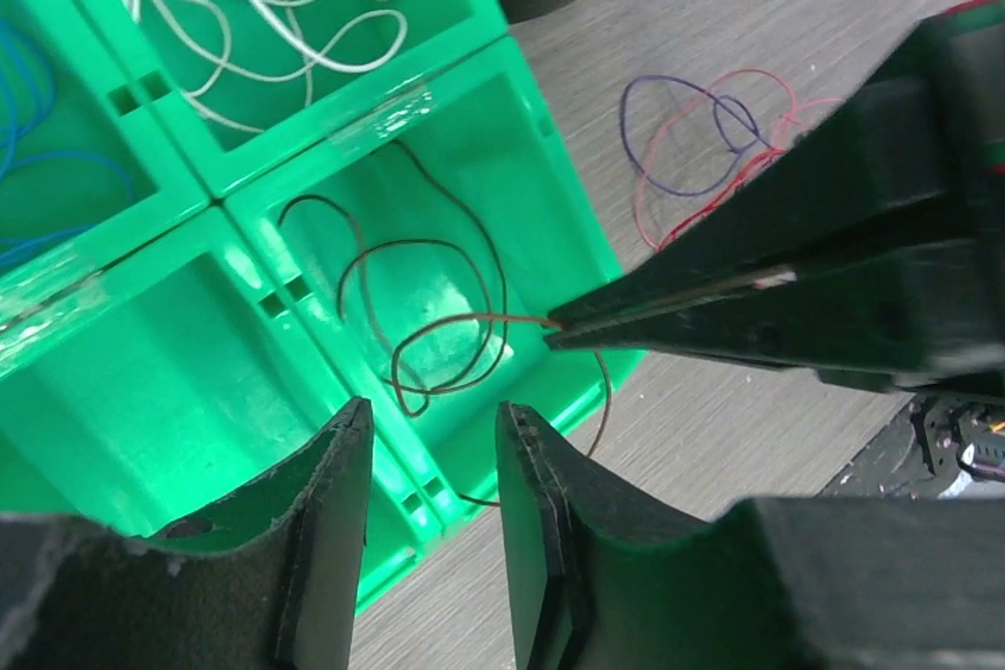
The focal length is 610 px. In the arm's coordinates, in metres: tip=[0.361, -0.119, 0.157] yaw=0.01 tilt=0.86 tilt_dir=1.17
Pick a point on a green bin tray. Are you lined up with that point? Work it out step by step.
Green bin tray: pixel (159, 384)
Spot straight below the gripper: (366, 372)
Offset right in the picture ≈ -0.066 m
Offset up in the picture ≈ -0.011 m
Picture right, in the arm's axes = (cos(yaw), sin(yaw)) = (cos(0.01), sin(0.01)) = (1.000, 0.010)
Picture up, in the arm's axes = (-sin(yaw), cos(yaw)) = (-0.010, 1.000)
Move = offset right × picture right + offset up × picture up = -0.066 × (1.000, 0.010) + (-0.011) × (-0.010, 1.000) = (-0.066, -0.012) m
New position = tip + move = (0.361, -0.119) + (-0.066, -0.012) = (0.295, -0.131) m
Distance to move = √((-0.066)² + (-0.012)²) = 0.067 m
Lined up (within 0.02 m)? 0.067 ≥ 0.02, so no
